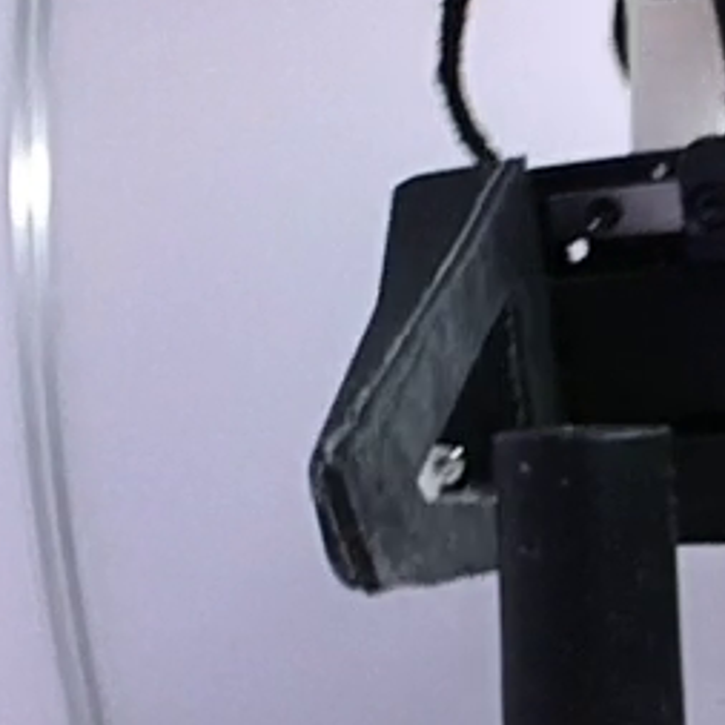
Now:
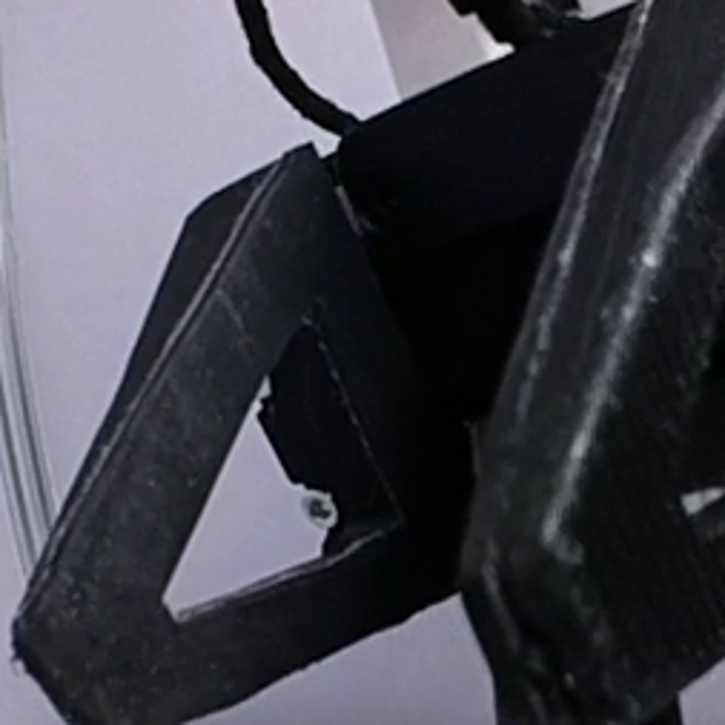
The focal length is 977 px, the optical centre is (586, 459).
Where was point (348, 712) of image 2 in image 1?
out of view
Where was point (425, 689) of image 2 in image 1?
out of view
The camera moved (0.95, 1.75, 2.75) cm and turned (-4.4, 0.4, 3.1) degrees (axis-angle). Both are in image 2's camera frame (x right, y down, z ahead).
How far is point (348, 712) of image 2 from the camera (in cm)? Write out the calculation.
Match in image 1: out of view, so can't triangulate
Estimated depth ≈ 74.9 cm
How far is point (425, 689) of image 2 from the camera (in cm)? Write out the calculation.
Match in image 1: out of view, so can't triangulate
Estimated depth ≈ 73.3 cm
